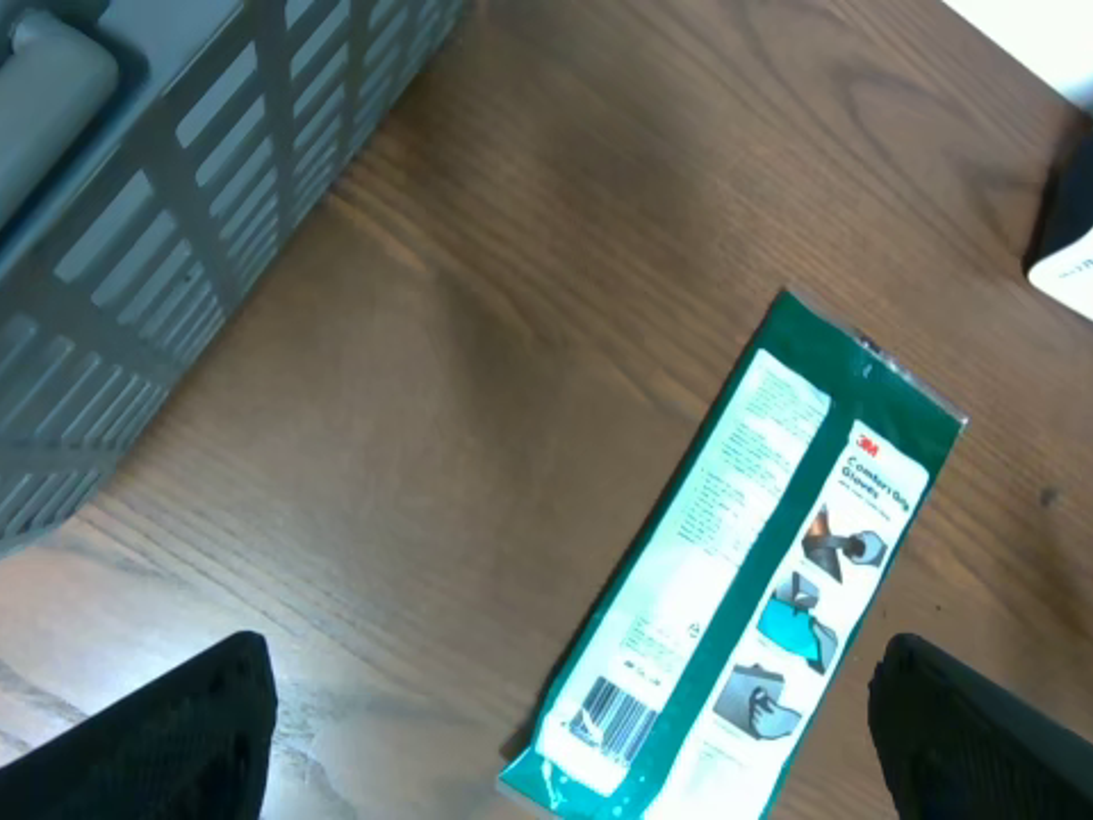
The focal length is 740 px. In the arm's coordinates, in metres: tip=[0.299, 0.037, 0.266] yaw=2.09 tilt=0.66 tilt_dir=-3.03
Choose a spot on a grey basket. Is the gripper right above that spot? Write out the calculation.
Grey basket: at (17, 367)
Where the gripper would land: (401, 558)
Gap right in the picture ≈ -0.092 m
Gap up in the picture ≈ 0.048 m
Picture right, in the arm's axes = (cos(yaw), sin(yaw)) = (cos(2.09), sin(2.09)) = (-0.496, 0.868)
Picture up, in the arm's axes = (-sin(yaw), cos(yaw)) = (-0.868, -0.496)
Move = gap right × picture right + gap up × picture up = -0.092 × (-0.496, 0.868) + 0.048 × (-0.868, -0.496) = (0.004, -0.104) m
Target = tip + move = (0.299, 0.037) + (0.004, -0.104) = (0.303, -0.067) m
Length of the move = √(0.004² + (-0.104)²) = 0.104 m
Lined up (within 0.02 m)? 0.104 ≥ 0.02, so no
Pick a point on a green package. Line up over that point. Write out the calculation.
Green package: at (700, 668)
Where the gripper would land: (401, 558)
Gap right in the picture ≈ 0.149 m
Gap up in the picture ≈ -0.055 m
Picture right, in the arm's axes = (cos(yaw), sin(yaw)) = (cos(2.09), sin(2.09)) = (-0.496, 0.868)
Picture up, in the arm's axes = (-sin(yaw), cos(yaw)) = (-0.868, -0.496)
Move = gap right × picture right + gap up × picture up = 0.149 × (-0.496, 0.868) + (-0.055) × (-0.868, -0.496) = (-0.026, 0.157) m
Target = tip + move = (0.299, 0.037) + (-0.026, 0.157) = (0.273, 0.194) m
Length of the move = √((-0.026)² + 0.157²) = 0.159 m
Already lined up (within 0.02 m)? 0.159 ≥ 0.02, so no
